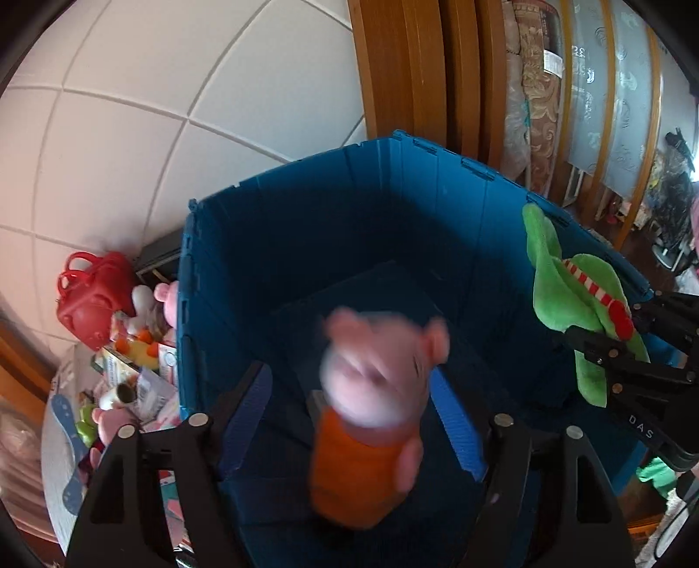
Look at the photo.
Of point (x=513, y=396) and point (x=179, y=286), is the latter farther from the camera? nope
What is the depth value of point (x=344, y=214)? (Unit: inches) A rough figure will do. 20 inches
Tell me how far it is between point (x=209, y=141) and point (x=179, y=286). (Unit: inches) A rough figure will do. 20 inches
Has point (x=209, y=141) got more than 50 inches of space between it and the camera? nope
Point (x=435, y=128) is less than 60 inches from camera, true? yep
